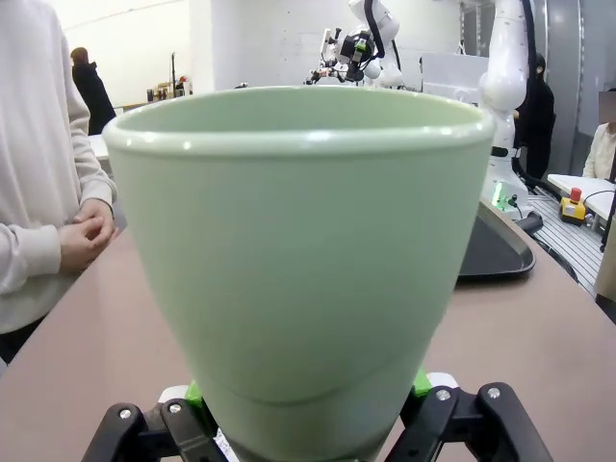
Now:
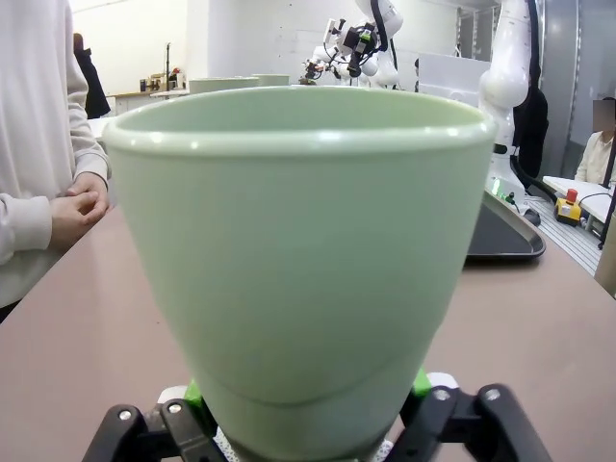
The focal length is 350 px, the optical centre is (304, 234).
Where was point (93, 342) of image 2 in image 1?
[101, 369]
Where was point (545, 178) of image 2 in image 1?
[550, 177]
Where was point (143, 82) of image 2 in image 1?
[150, 92]
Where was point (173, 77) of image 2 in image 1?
[180, 86]
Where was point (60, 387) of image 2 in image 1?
[73, 410]
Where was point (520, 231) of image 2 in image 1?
[512, 244]
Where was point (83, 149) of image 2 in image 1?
[87, 176]
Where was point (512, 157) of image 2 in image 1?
[514, 159]
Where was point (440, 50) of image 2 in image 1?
[445, 46]
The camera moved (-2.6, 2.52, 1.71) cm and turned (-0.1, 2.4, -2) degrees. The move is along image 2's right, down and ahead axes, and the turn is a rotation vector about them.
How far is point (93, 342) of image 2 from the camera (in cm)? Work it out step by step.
In image 1: (101, 369)
Lens distortion: too large to triangulate
Depth by eye: about 21.0 cm
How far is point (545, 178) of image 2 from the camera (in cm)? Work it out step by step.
In image 1: (550, 177)
Lens distortion: too large to triangulate
Depth by eye: about 103.6 cm
